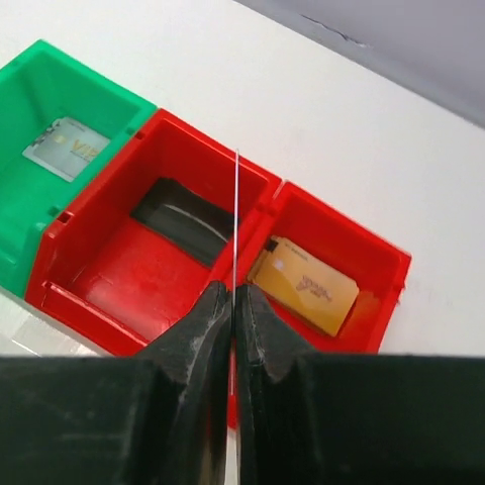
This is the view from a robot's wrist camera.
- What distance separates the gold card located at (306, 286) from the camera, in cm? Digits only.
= 34.5
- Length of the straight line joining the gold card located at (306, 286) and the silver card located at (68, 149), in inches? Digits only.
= 10.0
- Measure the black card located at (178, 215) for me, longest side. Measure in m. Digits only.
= 0.085
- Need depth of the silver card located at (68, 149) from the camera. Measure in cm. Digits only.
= 37.1
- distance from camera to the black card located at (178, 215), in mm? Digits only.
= 365
